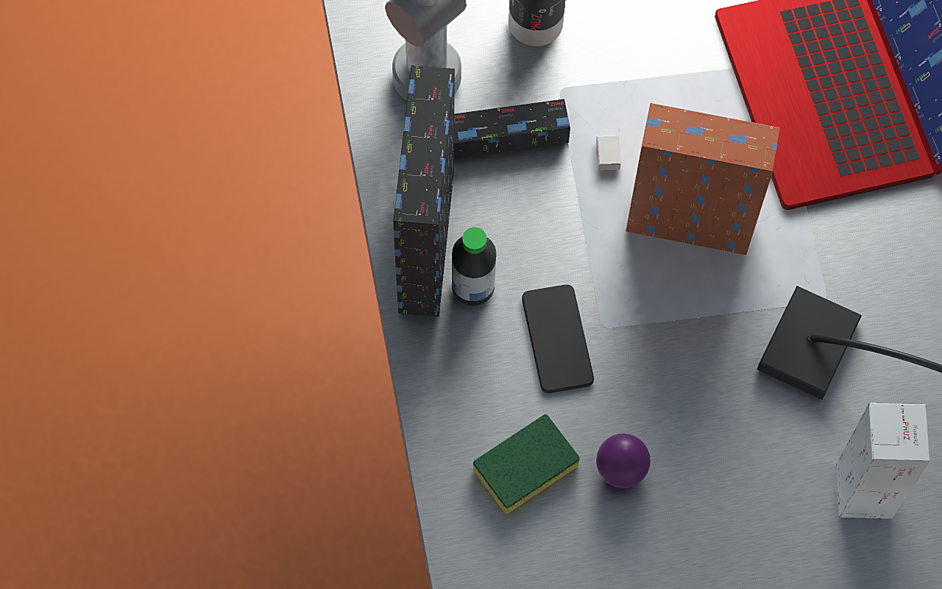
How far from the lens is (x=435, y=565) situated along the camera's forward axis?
2.428 meters

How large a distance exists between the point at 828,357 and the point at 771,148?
0.963 feet

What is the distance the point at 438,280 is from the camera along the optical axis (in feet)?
8.067

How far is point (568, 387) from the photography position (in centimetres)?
251.7

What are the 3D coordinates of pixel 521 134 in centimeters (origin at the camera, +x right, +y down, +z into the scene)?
(6.6, -21.1, 262.6)

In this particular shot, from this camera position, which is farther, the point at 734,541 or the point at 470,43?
the point at 470,43

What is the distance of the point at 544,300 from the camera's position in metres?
2.565

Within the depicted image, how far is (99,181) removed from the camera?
336.2cm

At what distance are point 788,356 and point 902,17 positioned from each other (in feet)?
1.710

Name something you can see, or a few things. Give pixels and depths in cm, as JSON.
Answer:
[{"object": "block", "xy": [608, 152], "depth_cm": 264.4}]

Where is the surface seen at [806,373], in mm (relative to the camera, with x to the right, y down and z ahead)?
(422, 100, 2507)

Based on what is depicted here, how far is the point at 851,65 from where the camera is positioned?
106.60 inches

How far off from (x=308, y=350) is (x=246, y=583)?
1.306 ft

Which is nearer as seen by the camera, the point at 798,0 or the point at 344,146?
the point at 798,0

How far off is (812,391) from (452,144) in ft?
1.809

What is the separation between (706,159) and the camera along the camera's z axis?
2.397 metres

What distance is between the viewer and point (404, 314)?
8.412 ft

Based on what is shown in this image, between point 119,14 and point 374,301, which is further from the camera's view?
point 119,14
